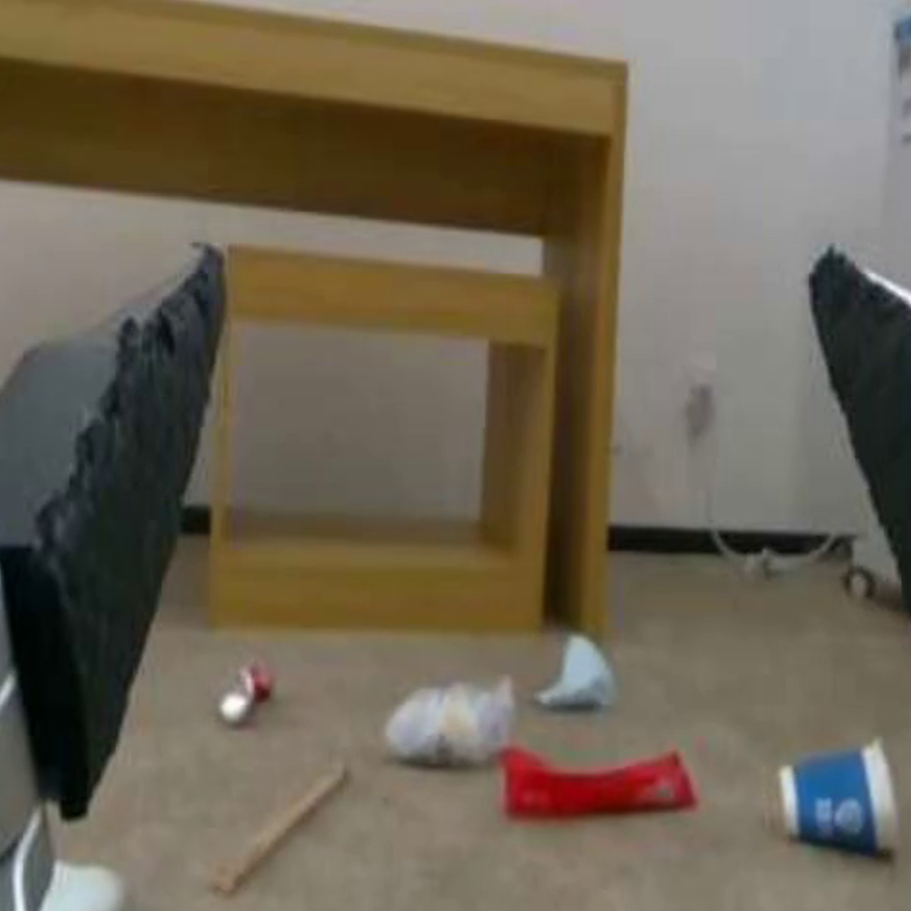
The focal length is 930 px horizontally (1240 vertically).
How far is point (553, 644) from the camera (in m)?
1.562
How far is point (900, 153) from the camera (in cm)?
200.3
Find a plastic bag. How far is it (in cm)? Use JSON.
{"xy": [449, 727], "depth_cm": 111.2}
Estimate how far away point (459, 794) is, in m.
1.058
